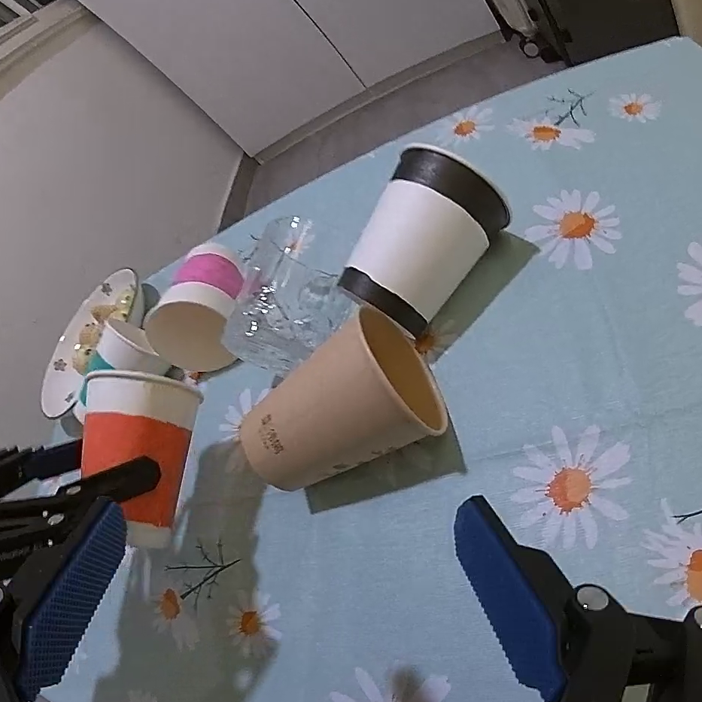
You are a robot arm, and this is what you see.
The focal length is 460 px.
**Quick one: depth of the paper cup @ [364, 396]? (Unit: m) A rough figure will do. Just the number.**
0.19

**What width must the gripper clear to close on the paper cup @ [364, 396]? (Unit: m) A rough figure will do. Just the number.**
0.06

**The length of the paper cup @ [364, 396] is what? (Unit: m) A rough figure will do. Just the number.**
0.10

